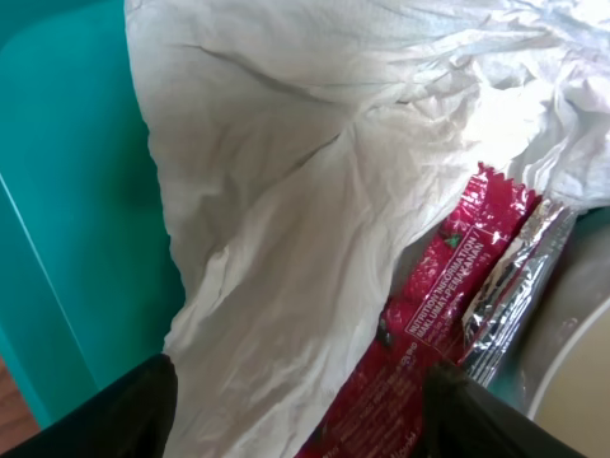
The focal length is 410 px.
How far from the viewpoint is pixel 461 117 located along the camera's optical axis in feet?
0.30

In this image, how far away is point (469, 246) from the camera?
0.10m

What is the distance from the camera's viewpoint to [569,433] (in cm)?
8.8

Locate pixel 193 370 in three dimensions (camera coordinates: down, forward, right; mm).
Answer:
(39, 114, -31)

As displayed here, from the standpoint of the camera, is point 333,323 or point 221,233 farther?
point 221,233

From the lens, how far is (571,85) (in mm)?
90

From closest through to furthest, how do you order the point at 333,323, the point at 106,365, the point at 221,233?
the point at 333,323, the point at 221,233, the point at 106,365

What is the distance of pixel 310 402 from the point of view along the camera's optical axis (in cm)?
9.8

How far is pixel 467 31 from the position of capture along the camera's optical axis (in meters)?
0.10

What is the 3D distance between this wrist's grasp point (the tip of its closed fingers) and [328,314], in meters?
0.02

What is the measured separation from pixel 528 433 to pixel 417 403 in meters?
0.06

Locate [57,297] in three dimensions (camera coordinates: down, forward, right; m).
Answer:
(0.024, 0.141, -0.085)

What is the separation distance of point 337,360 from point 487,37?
0.08m

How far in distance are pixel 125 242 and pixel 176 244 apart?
21 mm

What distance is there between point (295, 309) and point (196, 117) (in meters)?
0.06

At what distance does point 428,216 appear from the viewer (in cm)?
9.1

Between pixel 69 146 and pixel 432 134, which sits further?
pixel 69 146

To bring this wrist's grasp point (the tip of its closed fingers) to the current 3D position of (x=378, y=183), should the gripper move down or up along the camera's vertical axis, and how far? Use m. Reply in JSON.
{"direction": "up", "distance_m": 0.044}

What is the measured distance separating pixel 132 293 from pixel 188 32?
0.280 feet

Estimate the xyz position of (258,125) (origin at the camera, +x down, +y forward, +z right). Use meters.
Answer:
(-0.029, 0.114, -0.013)

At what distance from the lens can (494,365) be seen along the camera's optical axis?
103 millimetres

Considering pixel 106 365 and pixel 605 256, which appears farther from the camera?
pixel 106 365

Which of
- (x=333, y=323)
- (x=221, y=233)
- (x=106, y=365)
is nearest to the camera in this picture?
(x=333, y=323)

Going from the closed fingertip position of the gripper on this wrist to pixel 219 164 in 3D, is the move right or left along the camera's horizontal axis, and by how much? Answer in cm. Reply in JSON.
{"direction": "left", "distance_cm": 2.3}

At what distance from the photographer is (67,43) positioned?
11.6cm

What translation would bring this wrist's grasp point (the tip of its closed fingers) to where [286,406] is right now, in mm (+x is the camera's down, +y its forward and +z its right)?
(8, 3, -3)
